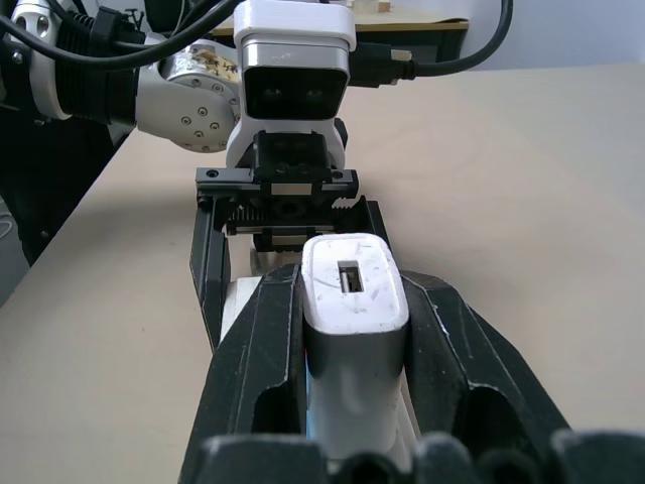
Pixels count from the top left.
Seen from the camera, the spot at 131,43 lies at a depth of 223 mm.
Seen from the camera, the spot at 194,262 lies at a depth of 170 mm.
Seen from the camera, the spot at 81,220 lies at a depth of 286 mm.
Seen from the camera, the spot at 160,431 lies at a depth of 152 mm.
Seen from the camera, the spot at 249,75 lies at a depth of 147 mm.
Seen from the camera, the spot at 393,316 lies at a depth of 80 mm.
